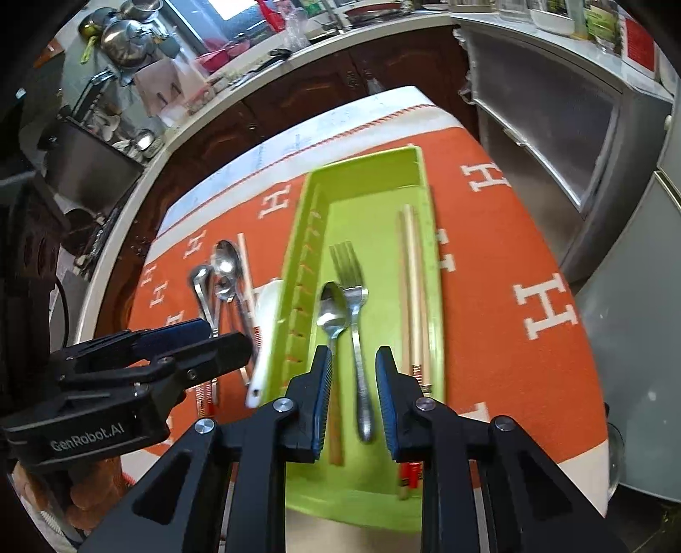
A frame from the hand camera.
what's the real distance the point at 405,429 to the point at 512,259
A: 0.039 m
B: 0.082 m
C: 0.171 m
C: 0.171 m
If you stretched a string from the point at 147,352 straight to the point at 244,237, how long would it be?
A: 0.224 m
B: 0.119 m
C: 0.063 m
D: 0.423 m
A: 0.224 m
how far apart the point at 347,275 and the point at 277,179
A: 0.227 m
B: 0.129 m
A: 0.227 m
